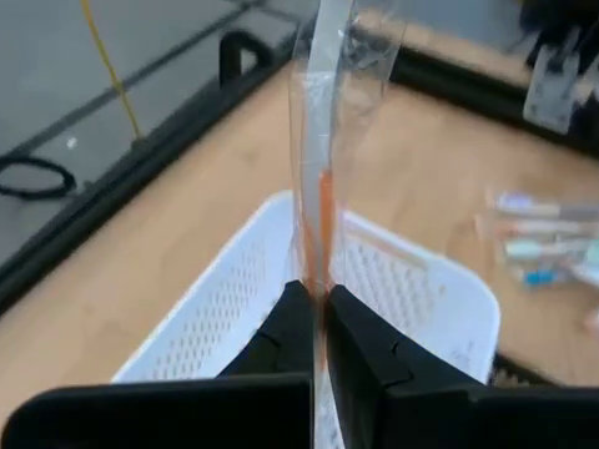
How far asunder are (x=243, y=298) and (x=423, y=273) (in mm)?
119

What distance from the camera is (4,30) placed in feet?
6.73

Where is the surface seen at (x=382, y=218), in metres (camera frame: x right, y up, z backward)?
(0.074, 0.005, -0.369)

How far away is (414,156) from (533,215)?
4.89 inches

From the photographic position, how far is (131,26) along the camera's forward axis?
86.96 inches

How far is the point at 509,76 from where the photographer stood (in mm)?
538

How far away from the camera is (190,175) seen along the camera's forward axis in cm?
37.5

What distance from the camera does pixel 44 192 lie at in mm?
1364

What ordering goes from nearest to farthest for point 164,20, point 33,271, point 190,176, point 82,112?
point 33,271 < point 190,176 < point 82,112 < point 164,20

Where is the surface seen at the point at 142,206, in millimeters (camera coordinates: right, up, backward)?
(-137, 16, -346)

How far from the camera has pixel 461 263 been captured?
1.140 ft

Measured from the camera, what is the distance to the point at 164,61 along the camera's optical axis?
6.618 feet

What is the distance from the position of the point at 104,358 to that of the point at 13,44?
2.39m

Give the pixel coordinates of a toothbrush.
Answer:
(322, 162)

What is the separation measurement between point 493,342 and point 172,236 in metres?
0.24

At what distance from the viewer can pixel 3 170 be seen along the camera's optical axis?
1.38 metres

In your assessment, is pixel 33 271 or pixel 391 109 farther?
pixel 391 109

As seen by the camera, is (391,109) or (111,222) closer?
(111,222)
